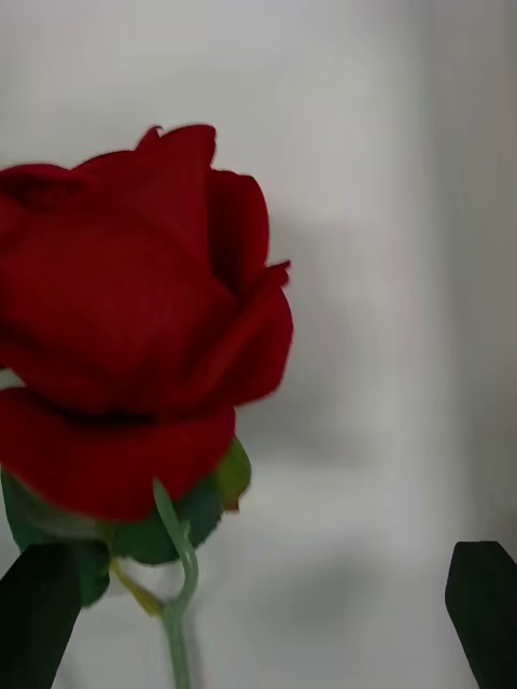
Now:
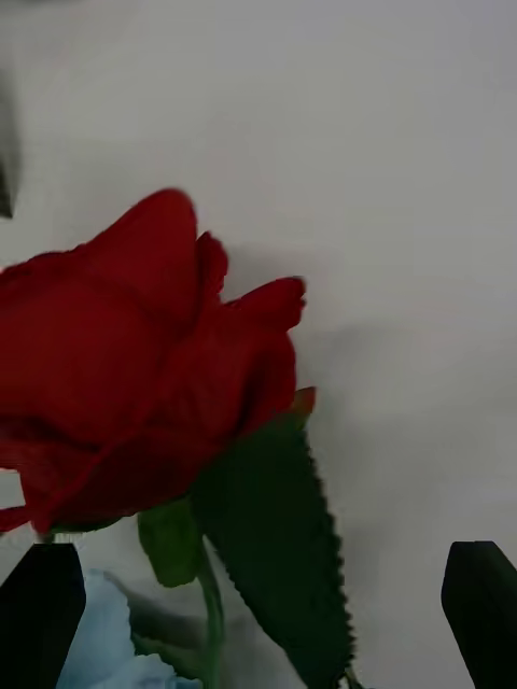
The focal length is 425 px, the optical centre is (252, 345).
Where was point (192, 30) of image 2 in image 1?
out of view
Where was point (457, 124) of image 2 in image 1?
out of view
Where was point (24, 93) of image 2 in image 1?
out of view
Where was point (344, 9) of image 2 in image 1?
out of view
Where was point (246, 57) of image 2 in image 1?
out of view
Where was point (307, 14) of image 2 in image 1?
out of view
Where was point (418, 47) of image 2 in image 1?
out of view
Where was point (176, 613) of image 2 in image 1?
out of view
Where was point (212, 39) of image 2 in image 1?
out of view
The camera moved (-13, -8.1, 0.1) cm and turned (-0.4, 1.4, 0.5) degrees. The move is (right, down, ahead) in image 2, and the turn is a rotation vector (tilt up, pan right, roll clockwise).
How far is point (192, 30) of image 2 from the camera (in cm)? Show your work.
In image 1: out of view, so can't triangulate
Depth by eye ≈ 11.6 cm
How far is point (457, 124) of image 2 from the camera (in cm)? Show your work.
In image 1: out of view, so can't triangulate
Depth by eye ≈ 11.6 cm
